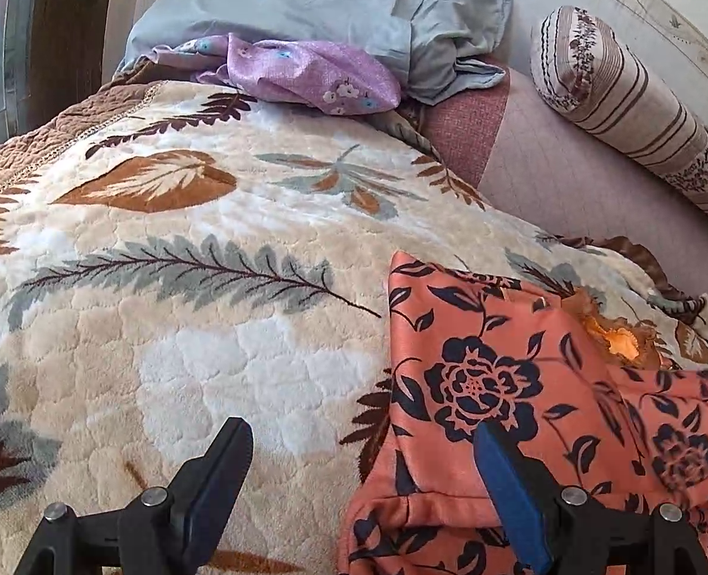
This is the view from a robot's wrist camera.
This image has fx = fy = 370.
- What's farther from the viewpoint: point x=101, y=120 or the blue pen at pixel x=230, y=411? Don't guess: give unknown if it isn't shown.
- unknown
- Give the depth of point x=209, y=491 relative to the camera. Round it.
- Looks like 7 cm.
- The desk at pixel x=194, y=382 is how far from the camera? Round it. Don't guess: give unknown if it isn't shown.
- unknown
